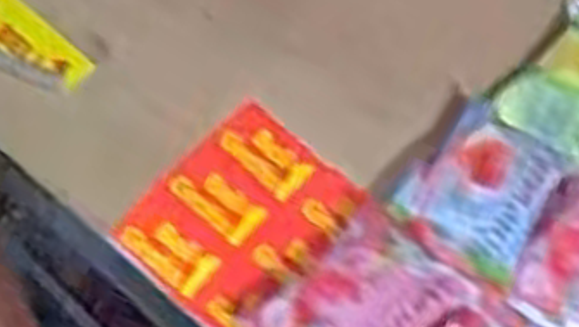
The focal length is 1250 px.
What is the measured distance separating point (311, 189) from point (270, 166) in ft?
0.085

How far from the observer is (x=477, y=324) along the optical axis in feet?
2.073

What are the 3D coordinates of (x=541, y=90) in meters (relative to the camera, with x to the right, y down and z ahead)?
(0.140, -0.040, 0.700)

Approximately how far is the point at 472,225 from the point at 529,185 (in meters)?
0.038

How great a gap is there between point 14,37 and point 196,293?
0.585 feet

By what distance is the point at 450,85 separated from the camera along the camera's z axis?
72.4cm

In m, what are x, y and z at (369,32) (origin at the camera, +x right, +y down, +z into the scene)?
(0.046, -0.077, 0.736)

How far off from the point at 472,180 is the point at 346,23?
144mm

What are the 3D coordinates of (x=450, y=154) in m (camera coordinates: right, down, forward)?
(0.083, -0.004, 0.651)

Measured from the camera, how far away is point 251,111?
70.1cm

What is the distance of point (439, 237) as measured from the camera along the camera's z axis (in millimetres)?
629

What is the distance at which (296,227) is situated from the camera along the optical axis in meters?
0.668

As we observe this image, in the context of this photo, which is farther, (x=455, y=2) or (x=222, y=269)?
(x=455, y=2)

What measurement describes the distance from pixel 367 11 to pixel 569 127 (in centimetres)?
13.7

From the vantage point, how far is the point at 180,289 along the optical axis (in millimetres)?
645

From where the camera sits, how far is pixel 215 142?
0.688 metres

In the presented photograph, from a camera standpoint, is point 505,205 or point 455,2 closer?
point 505,205

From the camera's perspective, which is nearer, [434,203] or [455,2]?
[434,203]

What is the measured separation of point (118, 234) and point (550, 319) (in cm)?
22.5

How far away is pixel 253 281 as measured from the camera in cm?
64.9

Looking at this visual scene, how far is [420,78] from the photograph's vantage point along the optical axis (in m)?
0.725
